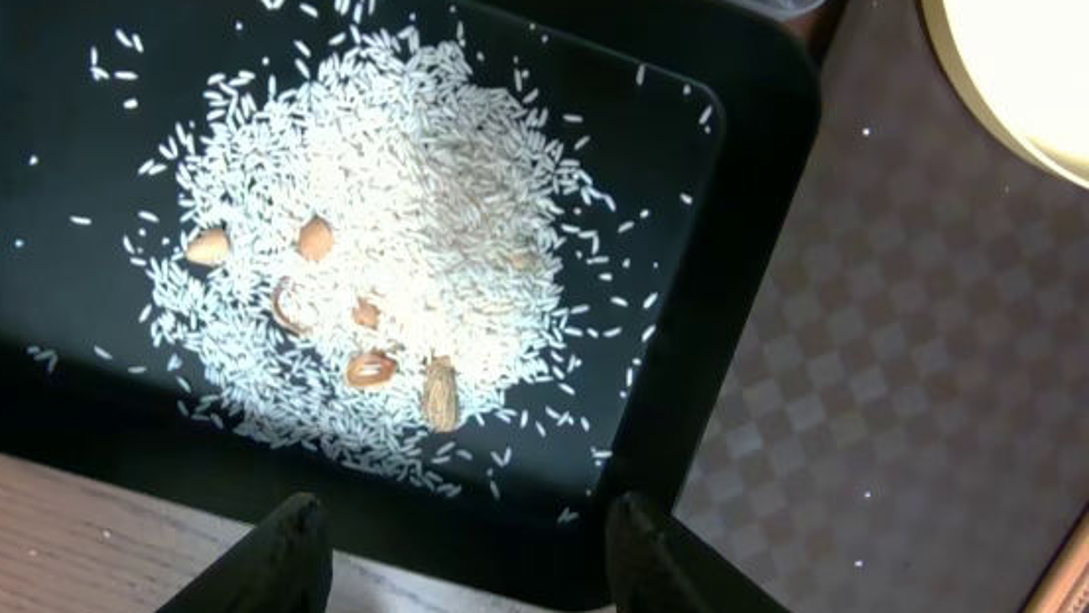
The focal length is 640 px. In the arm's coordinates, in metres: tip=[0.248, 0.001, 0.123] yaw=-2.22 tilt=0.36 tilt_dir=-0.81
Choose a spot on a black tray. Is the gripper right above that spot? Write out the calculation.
Black tray: at (6, 64)
Where the gripper would land: (438, 361)
Offset right in the image ≈ -0.142 m
Offset up in the image ≈ 0.098 m
Image right, in the arm's axes = (cos(yaw), sin(yaw)) = (cos(-2.22), sin(-2.22)) = (-0.605, -0.797)
Image up, in the arm's axes = (-sin(yaw), cos(yaw)) = (0.797, -0.605)
Move = offset right × image right + offset up × image up = -0.142 × (-0.605, -0.797) + 0.098 × (0.797, -0.605) = (0.164, 0.054) m
New position = tip + move = (0.248, 0.001) + (0.164, 0.054) = (0.412, 0.055) m
Length of the move = √(0.164² + 0.054²) = 0.173 m
Lined up (within 0.02 m)? 0.173 ≥ 0.02, so no
